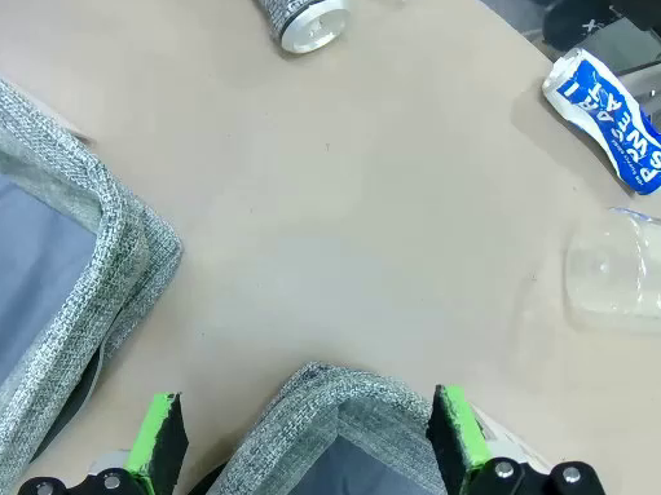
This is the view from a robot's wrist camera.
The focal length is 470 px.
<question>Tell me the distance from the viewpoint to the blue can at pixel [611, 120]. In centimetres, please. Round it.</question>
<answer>31 centimetres, roughly.</answer>
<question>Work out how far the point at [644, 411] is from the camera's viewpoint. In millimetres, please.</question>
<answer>311 millimetres, roughly.</answer>
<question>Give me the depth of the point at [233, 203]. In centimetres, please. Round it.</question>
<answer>The point at [233, 203] sits about 27 centimetres away.</answer>
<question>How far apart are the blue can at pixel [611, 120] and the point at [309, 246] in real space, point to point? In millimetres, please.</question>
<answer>About 254 millimetres, straight-line.</answer>
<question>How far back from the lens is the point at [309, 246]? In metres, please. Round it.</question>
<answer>About 0.28 metres.</answer>
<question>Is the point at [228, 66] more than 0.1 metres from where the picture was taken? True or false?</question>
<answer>true</answer>
